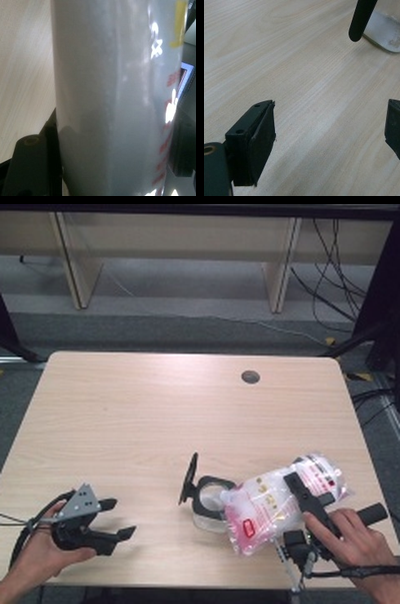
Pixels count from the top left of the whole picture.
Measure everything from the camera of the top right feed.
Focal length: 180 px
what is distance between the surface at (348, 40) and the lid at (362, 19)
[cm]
4.8 centimeters
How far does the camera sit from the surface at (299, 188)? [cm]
11.6 centimeters
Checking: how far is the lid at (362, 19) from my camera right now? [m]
0.157 meters
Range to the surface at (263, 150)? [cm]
8.1 centimeters
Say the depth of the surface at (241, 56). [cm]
18.7 centimeters
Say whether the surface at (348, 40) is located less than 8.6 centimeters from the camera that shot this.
No
